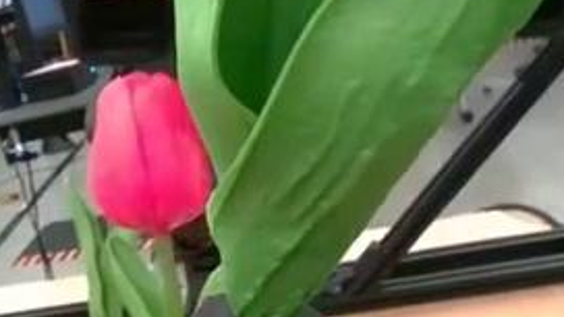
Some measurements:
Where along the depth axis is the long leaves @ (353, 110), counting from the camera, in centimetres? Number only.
8.5
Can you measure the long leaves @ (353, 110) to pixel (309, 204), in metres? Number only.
0.014
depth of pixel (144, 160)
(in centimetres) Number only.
20.0
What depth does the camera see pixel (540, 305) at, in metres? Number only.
0.629
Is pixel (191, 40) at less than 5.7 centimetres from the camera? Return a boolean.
False
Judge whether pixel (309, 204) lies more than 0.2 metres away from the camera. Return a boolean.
False
